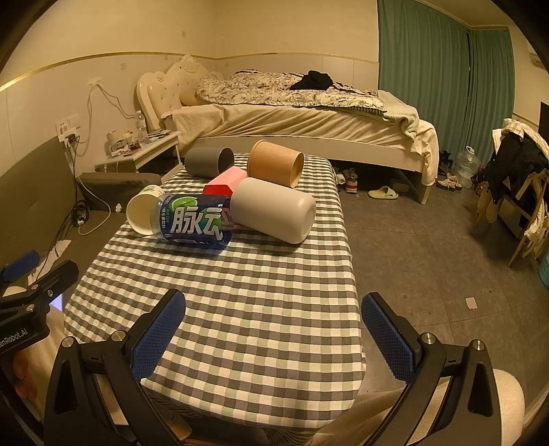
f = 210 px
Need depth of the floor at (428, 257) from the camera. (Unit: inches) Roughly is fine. 36
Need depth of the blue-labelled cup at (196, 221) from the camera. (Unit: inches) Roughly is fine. 10
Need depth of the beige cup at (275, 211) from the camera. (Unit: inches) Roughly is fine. 10
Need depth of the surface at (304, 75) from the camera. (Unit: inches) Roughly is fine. 61
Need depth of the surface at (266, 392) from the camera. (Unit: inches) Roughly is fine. 6
